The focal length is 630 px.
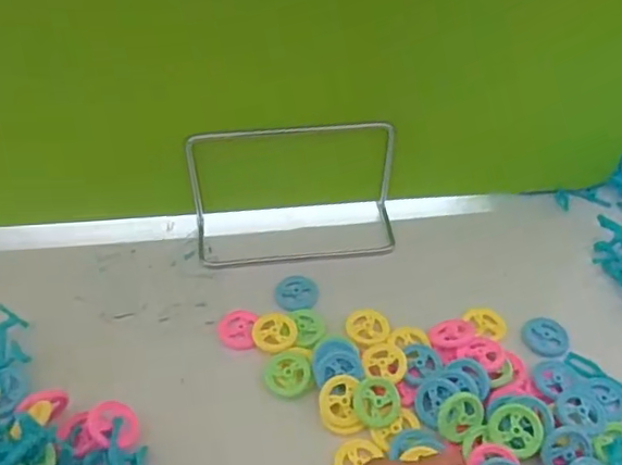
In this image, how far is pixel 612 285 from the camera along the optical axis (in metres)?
0.459

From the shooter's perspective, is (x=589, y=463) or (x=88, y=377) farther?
(x=88, y=377)

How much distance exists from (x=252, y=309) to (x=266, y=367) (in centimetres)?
5.8

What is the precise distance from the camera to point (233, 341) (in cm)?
41.6

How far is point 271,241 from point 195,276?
6.4cm

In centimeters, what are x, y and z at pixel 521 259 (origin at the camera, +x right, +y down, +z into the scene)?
(16.4, 2.1, 49.0)

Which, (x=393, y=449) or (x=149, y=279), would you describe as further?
(x=149, y=279)

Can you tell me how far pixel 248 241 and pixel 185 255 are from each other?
4.9 cm

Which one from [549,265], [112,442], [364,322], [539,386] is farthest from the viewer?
[549,265]

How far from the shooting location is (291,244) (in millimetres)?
484

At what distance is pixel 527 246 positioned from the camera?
0.491m

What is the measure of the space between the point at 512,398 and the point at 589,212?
0.202 m

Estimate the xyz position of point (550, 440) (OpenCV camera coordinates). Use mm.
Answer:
(137, 119, 360)

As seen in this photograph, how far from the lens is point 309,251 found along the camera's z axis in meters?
0.482

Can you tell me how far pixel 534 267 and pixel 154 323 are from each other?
11.27 inches

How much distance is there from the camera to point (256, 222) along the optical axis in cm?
50.1

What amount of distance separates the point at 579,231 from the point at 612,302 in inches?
2.52

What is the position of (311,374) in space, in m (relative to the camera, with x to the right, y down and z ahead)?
(0.000, 0.090, 0.397)

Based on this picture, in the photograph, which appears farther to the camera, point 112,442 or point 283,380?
point 283,380

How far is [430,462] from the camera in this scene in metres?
0.272

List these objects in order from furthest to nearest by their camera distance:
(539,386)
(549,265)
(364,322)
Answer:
(549,265)
(364,322)
(539,386)

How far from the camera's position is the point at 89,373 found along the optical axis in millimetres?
398

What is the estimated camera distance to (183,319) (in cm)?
43.4
